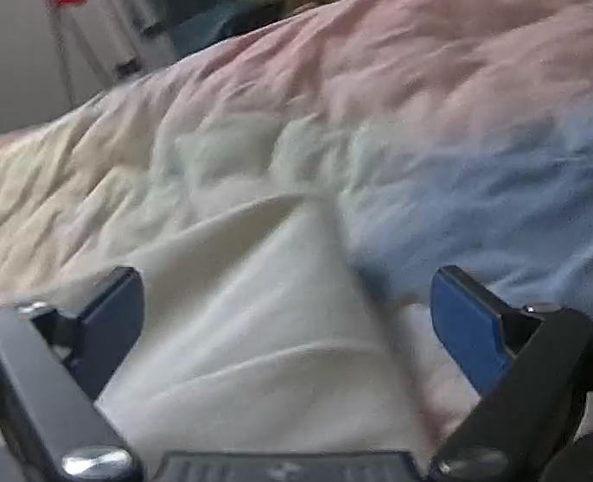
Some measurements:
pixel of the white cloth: (x=260, y=333)
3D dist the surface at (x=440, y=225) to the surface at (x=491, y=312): 25 cm
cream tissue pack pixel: Can't see any cream tissue pack
